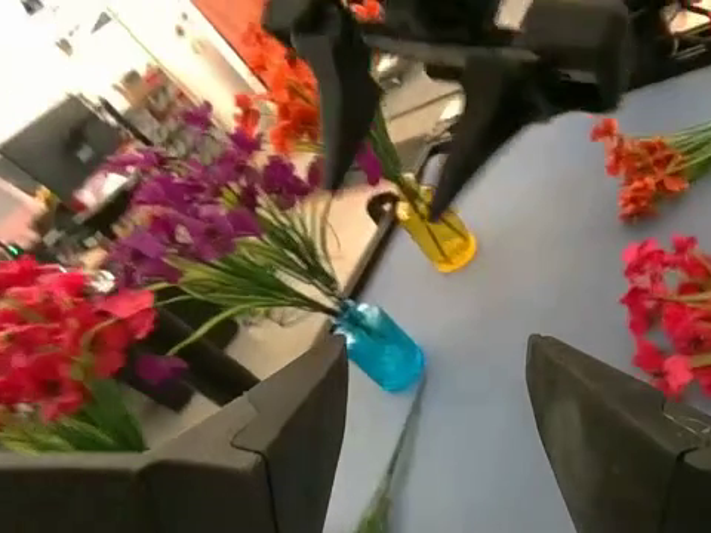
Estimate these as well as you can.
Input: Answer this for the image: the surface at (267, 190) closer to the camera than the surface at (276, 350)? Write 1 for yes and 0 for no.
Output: 1
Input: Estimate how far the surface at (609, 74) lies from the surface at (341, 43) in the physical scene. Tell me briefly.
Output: They're about 0.129m apart.
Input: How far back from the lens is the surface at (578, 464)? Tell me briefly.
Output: I'd estimate 0.079m.
